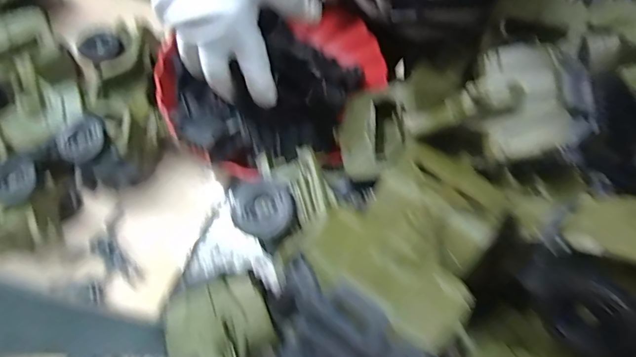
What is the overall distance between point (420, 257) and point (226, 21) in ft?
0.684

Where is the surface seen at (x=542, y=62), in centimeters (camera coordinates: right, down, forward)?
(15.2, -7.8, 26.7)

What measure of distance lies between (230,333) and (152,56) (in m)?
0.304

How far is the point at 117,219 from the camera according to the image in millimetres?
414

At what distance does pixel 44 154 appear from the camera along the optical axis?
1.247 ft

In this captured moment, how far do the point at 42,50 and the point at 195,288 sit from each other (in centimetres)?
31.8

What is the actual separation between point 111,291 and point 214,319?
5.77 inches

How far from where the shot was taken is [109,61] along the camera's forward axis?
0.398 m

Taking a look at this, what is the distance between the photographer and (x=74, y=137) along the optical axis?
1.213 feet

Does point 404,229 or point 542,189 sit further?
point 542,189

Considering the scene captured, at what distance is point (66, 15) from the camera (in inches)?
20.74

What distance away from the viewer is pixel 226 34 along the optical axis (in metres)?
0.288

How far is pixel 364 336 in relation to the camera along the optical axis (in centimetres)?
16.6

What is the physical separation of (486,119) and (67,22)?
0.542 meters

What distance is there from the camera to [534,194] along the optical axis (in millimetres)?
289

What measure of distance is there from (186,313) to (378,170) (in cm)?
19.0

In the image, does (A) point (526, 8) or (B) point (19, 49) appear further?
(B) point (19, 49)

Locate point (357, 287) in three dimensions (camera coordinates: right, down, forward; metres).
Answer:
(0.018, 0.049, 0.178)

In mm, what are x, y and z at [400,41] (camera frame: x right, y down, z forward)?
(99, -164, 470)

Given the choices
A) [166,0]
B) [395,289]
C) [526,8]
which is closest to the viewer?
[395,289]

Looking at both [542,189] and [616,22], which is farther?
[616,22]

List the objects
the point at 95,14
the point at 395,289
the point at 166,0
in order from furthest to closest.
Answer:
1. the point at 95,14
2. the point at 166,0
3. the point at 395,289

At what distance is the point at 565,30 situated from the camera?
0.346 m
